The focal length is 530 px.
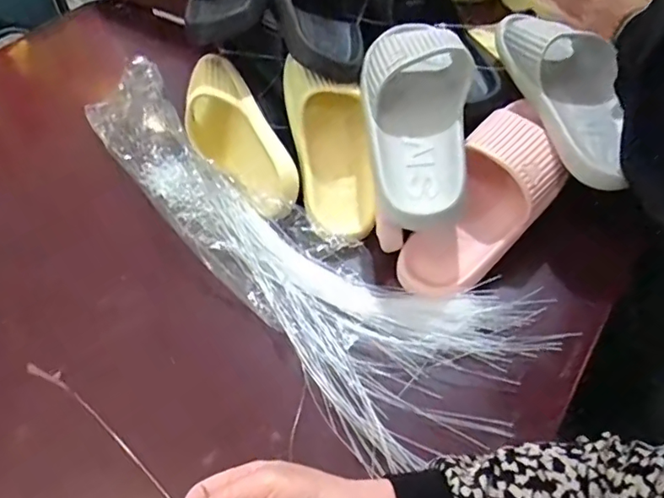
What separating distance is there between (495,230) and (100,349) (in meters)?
0.417

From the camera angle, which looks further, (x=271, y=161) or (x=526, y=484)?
(x=271, y=161)

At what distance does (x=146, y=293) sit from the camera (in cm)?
57.7

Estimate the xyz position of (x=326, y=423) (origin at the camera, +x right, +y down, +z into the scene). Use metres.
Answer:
(-0.005, 0.151, 0.461)

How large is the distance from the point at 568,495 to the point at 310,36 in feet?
1.671

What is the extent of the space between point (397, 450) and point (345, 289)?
6.66 inches

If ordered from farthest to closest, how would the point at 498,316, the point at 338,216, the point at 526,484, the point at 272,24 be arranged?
the point at 272,24 > the point at 338,216 > the point at 498,316 > the point at 526,484

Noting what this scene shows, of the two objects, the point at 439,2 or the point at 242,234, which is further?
the point at 439,2

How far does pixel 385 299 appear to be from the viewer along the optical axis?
525 mm

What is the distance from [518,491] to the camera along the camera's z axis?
1.189 ft

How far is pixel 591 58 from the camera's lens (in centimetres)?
60.4

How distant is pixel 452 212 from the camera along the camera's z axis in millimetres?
493

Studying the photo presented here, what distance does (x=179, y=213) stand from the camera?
62.5 centimetres

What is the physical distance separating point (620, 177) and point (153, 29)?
32.31 inches

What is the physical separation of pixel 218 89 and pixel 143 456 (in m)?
0.390

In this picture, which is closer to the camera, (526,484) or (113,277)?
(526,484)

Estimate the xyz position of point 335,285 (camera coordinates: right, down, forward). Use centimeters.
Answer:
(0.4, 3.8, 54.7)

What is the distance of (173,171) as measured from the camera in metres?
0.647

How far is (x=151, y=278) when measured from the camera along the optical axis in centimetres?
58.7

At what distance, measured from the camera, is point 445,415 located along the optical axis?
459mm

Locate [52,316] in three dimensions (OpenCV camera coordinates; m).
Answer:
(-0.295, 0.071, 0.570)

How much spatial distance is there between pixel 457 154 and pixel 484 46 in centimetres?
24.6

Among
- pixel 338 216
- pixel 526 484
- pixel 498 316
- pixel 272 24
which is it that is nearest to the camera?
pixel 526 484
